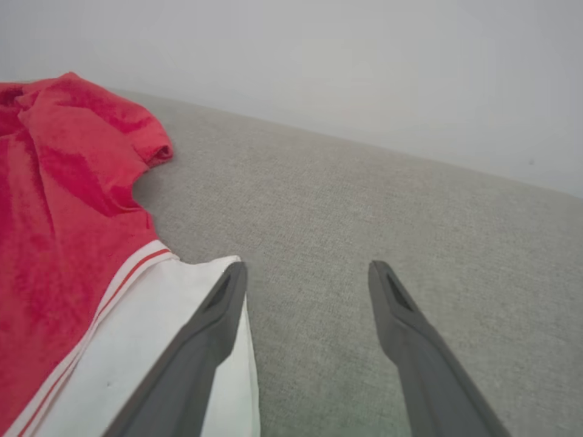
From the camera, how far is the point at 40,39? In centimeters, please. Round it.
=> Around 60 centimeters
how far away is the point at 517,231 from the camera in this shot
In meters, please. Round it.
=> Around 0.25 meters
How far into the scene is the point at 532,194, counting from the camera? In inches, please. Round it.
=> Around 12 inches
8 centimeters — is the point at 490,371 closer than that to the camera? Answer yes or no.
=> No
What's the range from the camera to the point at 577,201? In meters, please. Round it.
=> Around 0.30 meters
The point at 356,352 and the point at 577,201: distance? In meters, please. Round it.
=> Around 0.31 meters
